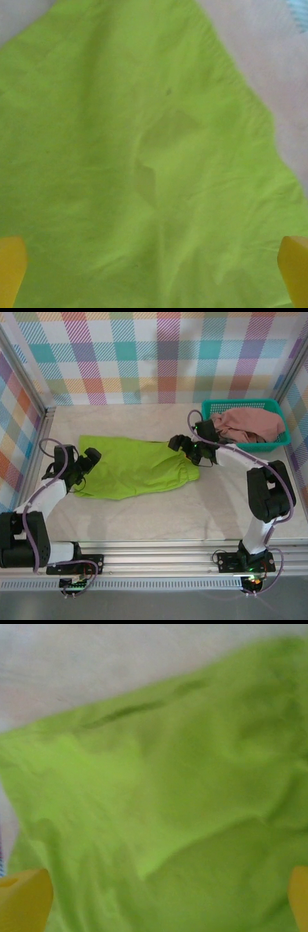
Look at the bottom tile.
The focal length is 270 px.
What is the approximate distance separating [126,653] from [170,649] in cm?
5.7

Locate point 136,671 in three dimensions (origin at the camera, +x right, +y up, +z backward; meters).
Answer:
(-0.016, 0.097, -0.250)

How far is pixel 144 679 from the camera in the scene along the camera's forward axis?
0.797ft

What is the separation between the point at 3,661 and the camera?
50.1 cm

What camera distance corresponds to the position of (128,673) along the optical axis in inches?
10.15

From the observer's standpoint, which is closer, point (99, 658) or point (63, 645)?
point (99, 658)

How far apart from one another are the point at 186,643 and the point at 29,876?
192 mm

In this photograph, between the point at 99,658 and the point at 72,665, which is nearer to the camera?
the point at 99,658

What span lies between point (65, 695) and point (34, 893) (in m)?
0.304

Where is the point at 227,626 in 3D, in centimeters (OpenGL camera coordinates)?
(5.0, 10.3, -18.2)

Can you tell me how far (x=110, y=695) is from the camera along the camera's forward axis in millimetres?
280

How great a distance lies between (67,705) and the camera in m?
0.344

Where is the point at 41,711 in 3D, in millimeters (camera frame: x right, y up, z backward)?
(-162, 96, -399)

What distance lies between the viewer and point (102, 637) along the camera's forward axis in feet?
0.931

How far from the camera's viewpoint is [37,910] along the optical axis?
8.6cm

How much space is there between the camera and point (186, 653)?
207 millimetres

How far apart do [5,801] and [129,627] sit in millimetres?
444

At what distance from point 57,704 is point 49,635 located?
9.5cm

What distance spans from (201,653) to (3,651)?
1.487ft

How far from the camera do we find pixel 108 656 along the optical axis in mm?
278
